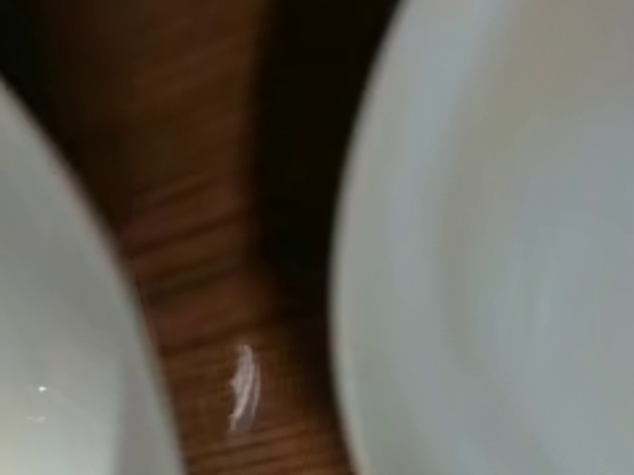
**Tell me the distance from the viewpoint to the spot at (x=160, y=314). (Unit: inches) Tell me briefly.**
Its depth is about 5.9 inches.

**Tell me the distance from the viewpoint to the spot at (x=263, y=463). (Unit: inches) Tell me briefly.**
Its depth is about 6.1 inches.

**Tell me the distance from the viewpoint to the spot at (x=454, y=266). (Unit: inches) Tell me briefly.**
Its depth is about 5.4 inches.

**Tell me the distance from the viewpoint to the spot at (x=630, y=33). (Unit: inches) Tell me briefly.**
Its depth is about 5.3 inches.

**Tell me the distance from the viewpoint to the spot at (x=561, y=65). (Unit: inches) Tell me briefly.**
Its depth is about 5.3 inches.

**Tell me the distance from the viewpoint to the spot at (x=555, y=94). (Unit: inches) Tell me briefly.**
Its depth is about 5.3 inches.

